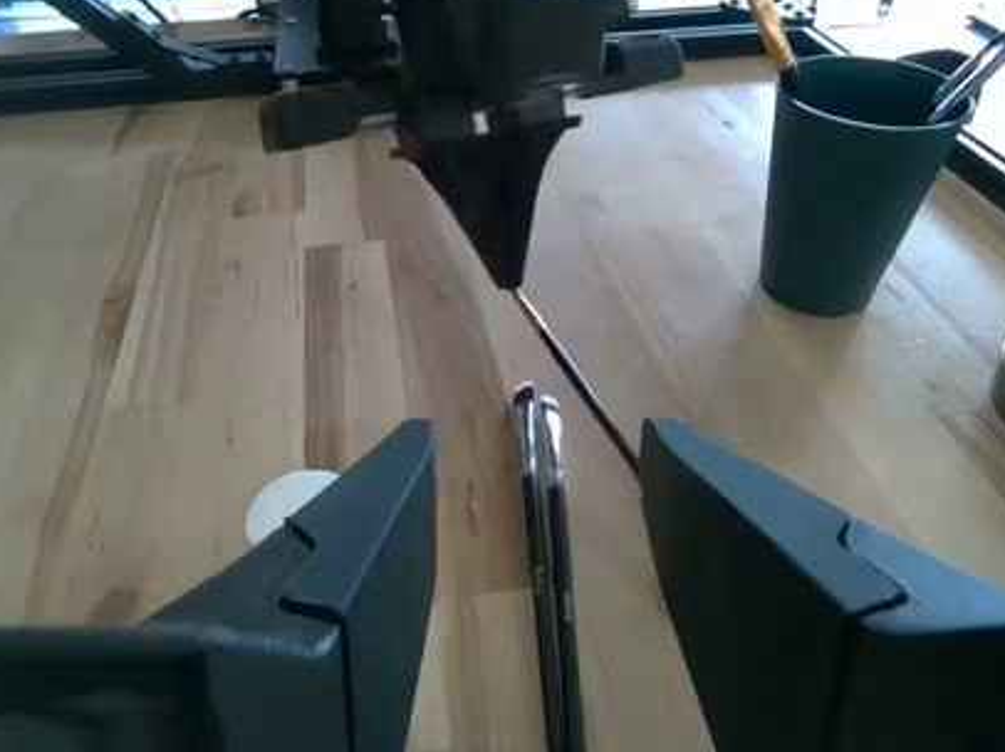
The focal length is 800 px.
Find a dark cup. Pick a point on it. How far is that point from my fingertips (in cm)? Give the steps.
Where the fingertips would meet: at (555, 445), depth ≈ 10.9 cm
Dark cup: at (860, 157), depth ≈ 33.3 cm
Forward = object depth − fingertip depth = 33.3 − 10.9 = 22.4 cm
Right of the fingertips ≈ 14.9 cm
Down from the fingertips ≈ -8.2 cm
Total distance = √(forward² + right² + down²) = √(22.4² + 14.9² + (-8.2)²) = 28.1 cm
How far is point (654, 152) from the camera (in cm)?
53.7
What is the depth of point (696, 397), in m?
0.354
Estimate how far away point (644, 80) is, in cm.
34.8
